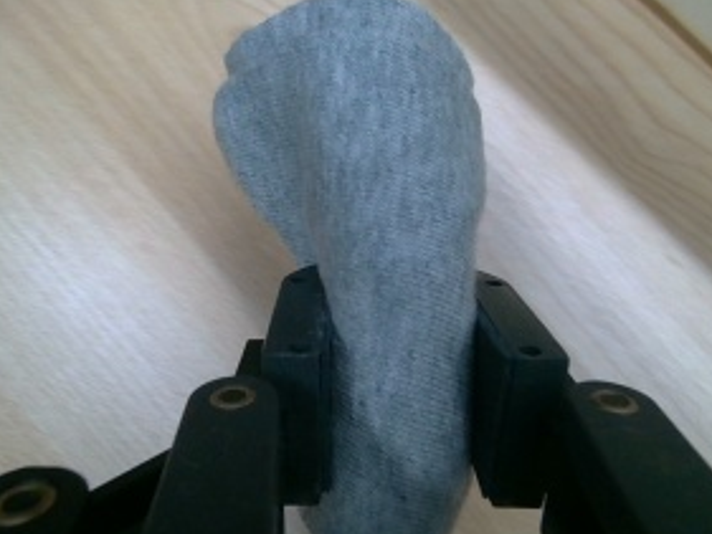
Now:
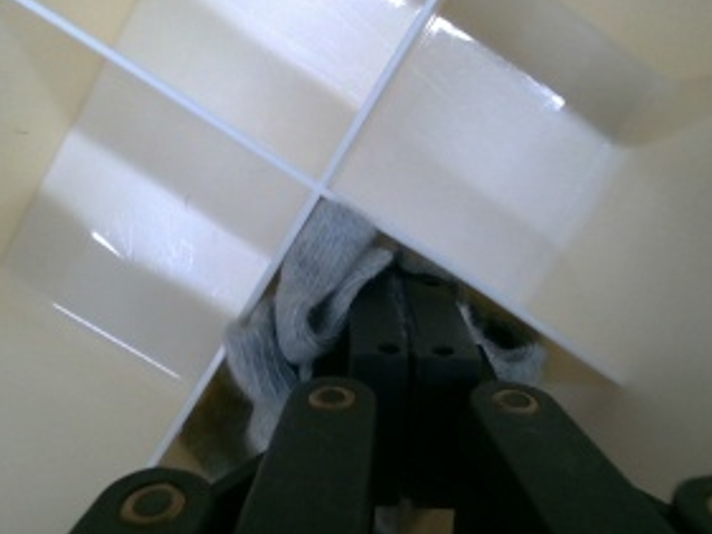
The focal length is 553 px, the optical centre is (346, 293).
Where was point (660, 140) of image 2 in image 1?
out of view
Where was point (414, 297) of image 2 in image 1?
on the gripper
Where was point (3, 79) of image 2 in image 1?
out of view
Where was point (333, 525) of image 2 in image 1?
on the gripper
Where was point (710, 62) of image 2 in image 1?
out of view
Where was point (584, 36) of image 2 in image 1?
out of view
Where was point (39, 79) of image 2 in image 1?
out of view
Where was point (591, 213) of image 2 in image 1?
out of view
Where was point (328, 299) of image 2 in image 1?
moved
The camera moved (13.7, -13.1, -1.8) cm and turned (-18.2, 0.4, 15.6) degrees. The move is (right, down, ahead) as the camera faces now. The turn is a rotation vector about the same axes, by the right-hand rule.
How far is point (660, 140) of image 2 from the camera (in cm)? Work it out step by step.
Match in image 1: out of view, so can't triangulate
Estimated depth ≈ 11.7 cm
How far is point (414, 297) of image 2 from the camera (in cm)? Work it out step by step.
Match in image 1: it moves with the camera, so can't triangulate
Estimated depth ≈ 9.2 cm
